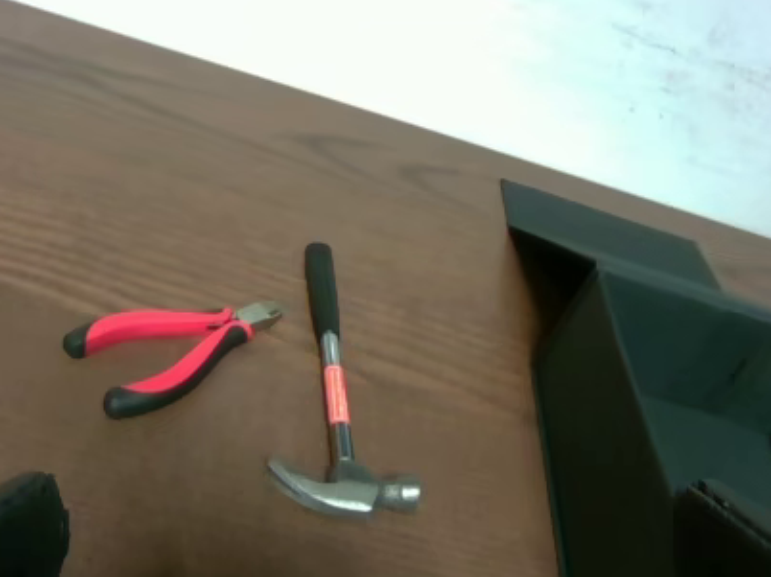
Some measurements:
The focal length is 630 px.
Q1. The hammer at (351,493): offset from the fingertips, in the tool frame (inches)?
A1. 0.3 inches left; 4.8 inches down; 5.1 inches forward

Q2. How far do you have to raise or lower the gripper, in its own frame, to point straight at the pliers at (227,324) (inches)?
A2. 3.2 inches down

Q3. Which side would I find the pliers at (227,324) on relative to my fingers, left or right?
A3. left

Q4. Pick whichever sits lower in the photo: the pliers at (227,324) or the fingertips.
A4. the fingertips

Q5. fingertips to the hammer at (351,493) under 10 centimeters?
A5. no

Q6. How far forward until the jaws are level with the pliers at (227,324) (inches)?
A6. 8.1 inches

